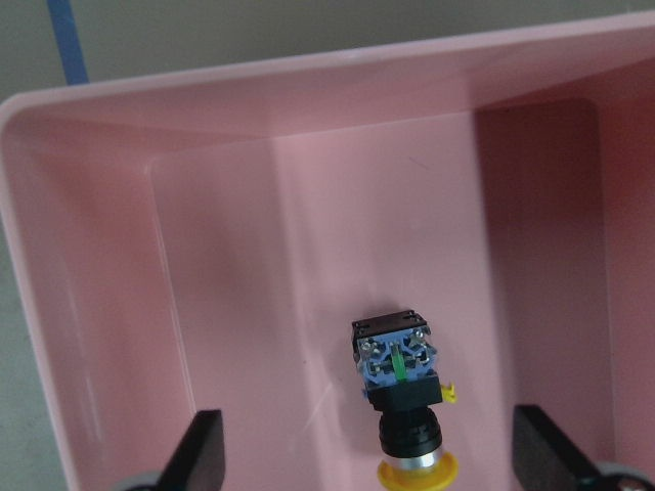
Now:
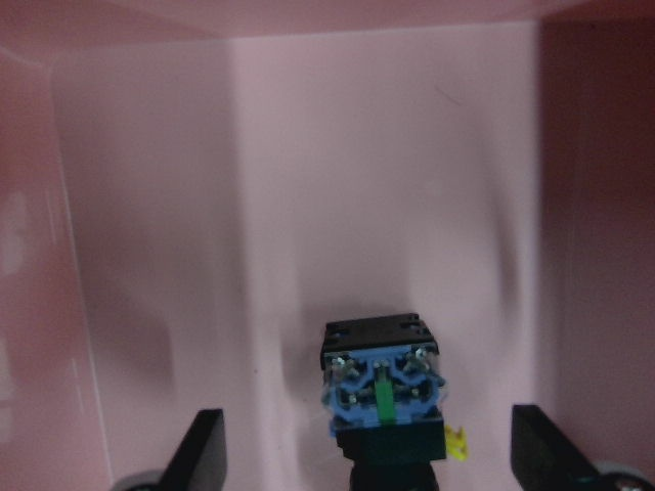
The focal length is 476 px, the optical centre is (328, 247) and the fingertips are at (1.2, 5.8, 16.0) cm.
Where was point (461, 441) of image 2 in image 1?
[451, 391]
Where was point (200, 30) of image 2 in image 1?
[248, 135]
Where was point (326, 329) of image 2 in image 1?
[353, 326]
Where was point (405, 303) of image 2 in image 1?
[404, 303]
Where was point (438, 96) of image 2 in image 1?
[412, 164]
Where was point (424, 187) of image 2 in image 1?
[408, 224]
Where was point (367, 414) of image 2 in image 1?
[388, 377]
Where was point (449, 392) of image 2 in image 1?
[440, 357]
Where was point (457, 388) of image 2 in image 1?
[445, 354]
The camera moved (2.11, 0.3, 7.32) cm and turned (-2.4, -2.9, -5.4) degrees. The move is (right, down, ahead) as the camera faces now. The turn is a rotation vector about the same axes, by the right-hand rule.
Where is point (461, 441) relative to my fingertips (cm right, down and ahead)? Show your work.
Match in image 1: (451, 391)
Lens distortion: small
Corrected for the turn = (451, 391) rotated by (2.4, 2.9, 5.4) degrees = (462, 383)
Disparity in y = 383 − 441 = -58 px
Pixels from centre = 383 − 247 = 136 px
Depth = (focal length × move down − pixels from centre × move ahead) ÷ disparity = (476 × 0.3 − 136 × 7.32) ÷ (-58) = (142.8 − 995.52) ÷ (-58) = -852.72 ÷ (-58) = 14.7 cm
Right of the camera = (x − centre x) × depth ÷ focal length = (461 − 328) × 14.7 ÷ 476 = 4.1 cm
Down from the camera = (y − centre y) × depth ÷ focal length = (441 − 247) × 14.7 ÷ 476 = 6.0 cm
Offset = (right, down, depth) − fingertips = (4.1, 6.0, 14.7) − (1.2, 5.8, 16.0) = (2.9, 0.2, -1.3) cm
Between the fingers? maybe
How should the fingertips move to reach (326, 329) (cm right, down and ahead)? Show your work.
Match in image 1: (353, 326)
Lens distortion: small
Corrected for the turn = (353, 326) rotated by (2.4, 2.9, 5.4) degrees = (370, 309)
Disparity in x = 370 − 326 = 44 px
Pixels from centre = 370 − 328 = 42 px
Depth = (focal length × move right − pixels from centre × move ahead) ÷ disparity = (476 × 2.11 − 42 × 7.32) ÷ 44 = (1004.36 − 307.44) ÷ 44 = 696.92 ÷ 44 = 15.8 cm
Right of the camera = (x − centre x) × depth ÷ focal length = (326 − 328) × 15.8 ÷ 476 = -0.1 cm
Down from the camera = (y − centre y) × depth ÷ focal length = (329 − 247) × 15.8 ÷ 476 = 2.7 cm
Offset = (right, down, depth) − fingertips = (-0.1, 2.7, 15.8) − (1.2, 5.8, 16.0) = (-1.3, -3.1, -0.2) cm
Between the fingers? no
